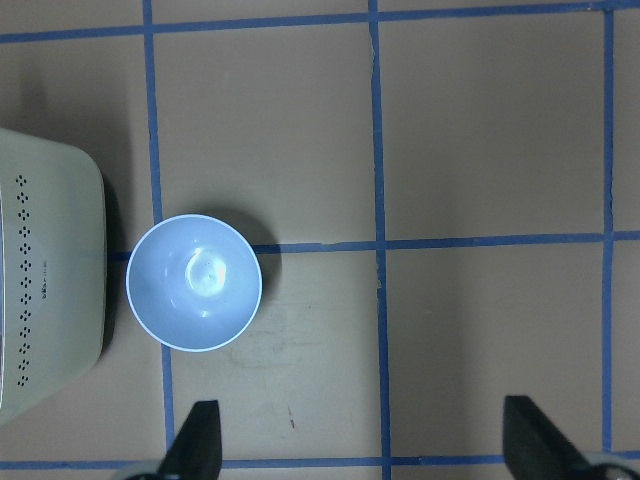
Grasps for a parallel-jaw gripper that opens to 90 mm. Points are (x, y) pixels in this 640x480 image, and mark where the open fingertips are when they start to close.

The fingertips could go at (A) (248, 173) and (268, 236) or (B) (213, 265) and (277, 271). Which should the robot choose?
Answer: B

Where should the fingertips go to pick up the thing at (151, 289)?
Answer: [[172, 210], [193, 259]]

